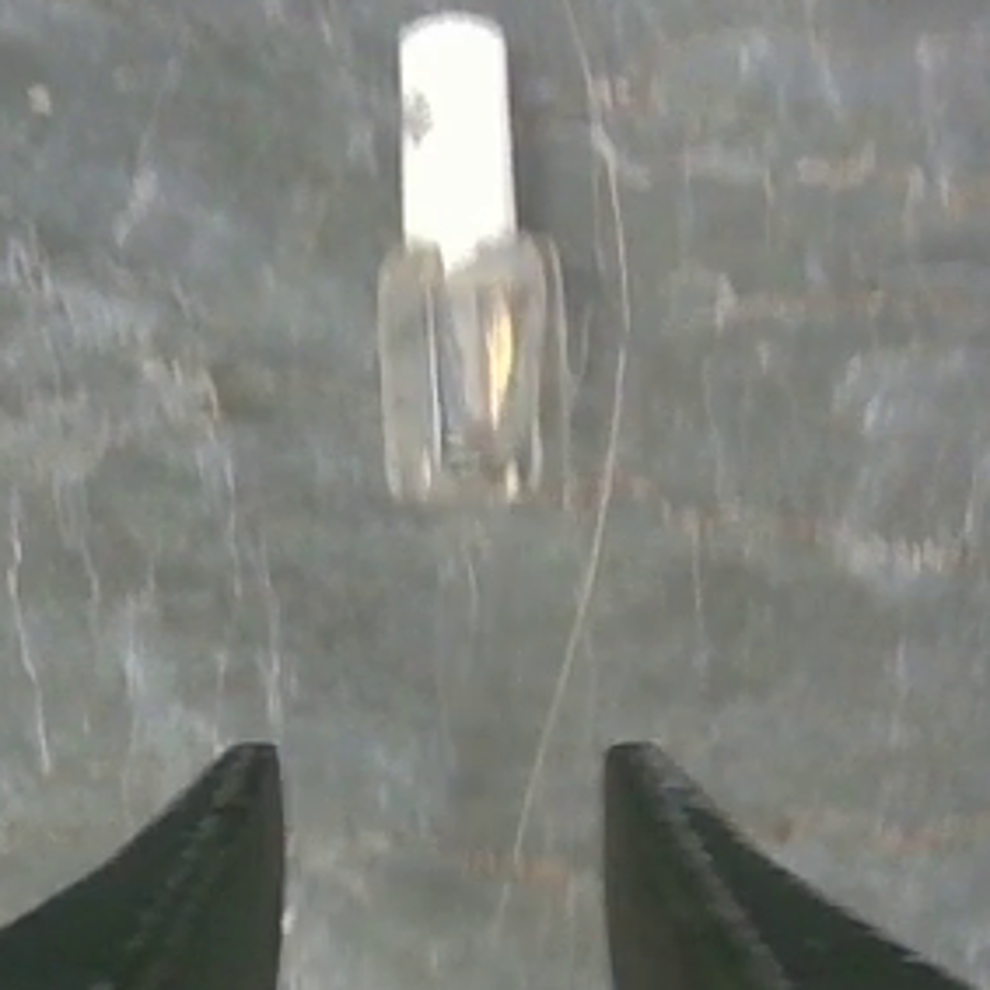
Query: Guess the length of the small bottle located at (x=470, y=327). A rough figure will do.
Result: 7 centimetres.
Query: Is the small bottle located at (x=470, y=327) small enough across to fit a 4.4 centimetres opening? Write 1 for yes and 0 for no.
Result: 1
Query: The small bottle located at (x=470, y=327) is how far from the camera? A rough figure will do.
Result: 24 centimetres.
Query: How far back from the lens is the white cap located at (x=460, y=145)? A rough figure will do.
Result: 22 centimetres.
